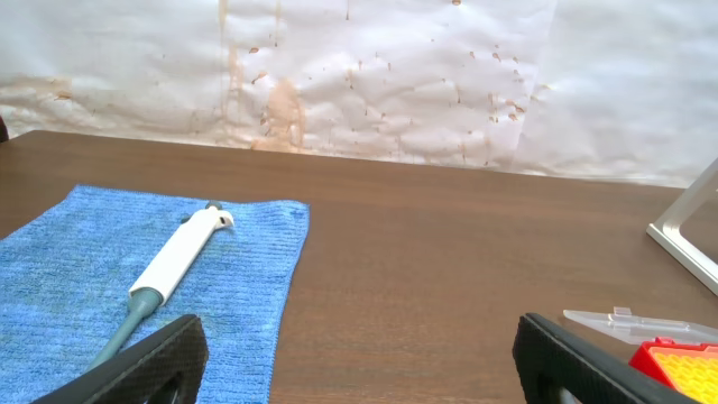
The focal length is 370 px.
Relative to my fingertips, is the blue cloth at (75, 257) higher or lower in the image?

Higher.

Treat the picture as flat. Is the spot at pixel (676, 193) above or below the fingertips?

Above.

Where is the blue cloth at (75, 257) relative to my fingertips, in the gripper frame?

282 millimetres to the left, 130 millimetres down, 202 millimetres forward.

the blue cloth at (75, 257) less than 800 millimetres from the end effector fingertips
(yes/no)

Yes.

